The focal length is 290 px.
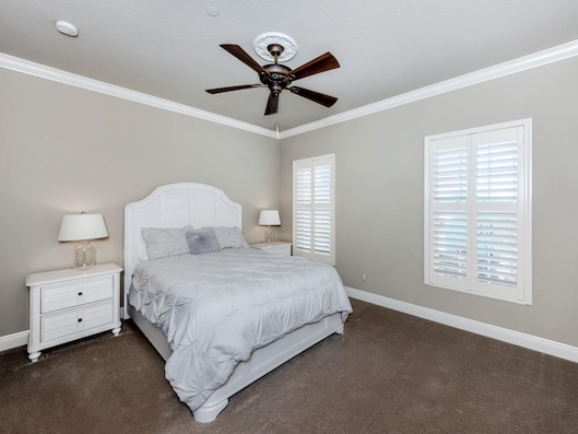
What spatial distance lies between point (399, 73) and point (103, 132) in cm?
349

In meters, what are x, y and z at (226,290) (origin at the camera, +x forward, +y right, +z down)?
(2.27, -0.47, 0.56)

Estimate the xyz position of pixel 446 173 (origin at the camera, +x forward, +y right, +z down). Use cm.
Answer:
(325, 183, -51)

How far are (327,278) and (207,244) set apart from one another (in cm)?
181

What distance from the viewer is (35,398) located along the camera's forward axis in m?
2.22

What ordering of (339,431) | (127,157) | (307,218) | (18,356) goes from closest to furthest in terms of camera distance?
(339,431) < (18,356) < (127,157) < (307,218)

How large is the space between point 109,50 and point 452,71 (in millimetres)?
3424

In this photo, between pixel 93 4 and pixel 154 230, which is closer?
pixel 93 4

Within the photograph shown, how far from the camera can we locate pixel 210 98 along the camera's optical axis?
3854 millimetres

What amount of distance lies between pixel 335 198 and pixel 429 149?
157 centimetres

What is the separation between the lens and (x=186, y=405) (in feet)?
6.92

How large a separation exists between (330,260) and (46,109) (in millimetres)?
4027

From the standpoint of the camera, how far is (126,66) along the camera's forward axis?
3.02m

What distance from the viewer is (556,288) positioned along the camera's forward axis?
2599mm

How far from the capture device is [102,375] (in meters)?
2.50

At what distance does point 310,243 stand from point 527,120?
3.29 m

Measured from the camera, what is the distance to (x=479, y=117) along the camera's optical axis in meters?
2.99

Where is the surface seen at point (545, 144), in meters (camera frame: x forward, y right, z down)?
(2.59, 2.42, -0.68)

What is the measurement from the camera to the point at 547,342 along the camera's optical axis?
104 inches

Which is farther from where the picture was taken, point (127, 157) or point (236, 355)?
point (127, 157)

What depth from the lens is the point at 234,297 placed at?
2.22 m

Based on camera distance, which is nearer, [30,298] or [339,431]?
[339,431]

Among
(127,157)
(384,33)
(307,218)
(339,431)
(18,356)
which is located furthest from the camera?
(307,218)
